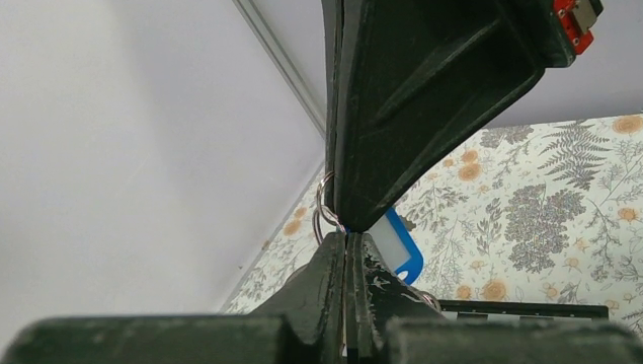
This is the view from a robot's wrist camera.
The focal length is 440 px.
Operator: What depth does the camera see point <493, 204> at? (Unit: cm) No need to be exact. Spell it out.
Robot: Sixty-three centimetres.
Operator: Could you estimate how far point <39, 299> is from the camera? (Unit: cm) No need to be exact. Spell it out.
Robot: Sixty-two centimetres.
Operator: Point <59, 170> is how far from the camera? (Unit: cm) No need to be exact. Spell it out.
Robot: Sixty-four centimetres.
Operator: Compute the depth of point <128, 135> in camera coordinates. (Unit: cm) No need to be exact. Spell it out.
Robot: Seventy centimetres.
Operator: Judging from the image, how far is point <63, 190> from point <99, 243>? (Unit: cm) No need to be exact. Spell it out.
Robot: Nine centimetres.
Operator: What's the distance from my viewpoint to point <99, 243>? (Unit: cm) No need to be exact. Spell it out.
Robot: Sixty-seven centimetres.
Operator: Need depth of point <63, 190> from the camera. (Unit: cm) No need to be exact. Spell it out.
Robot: Sixty-four centimetres.
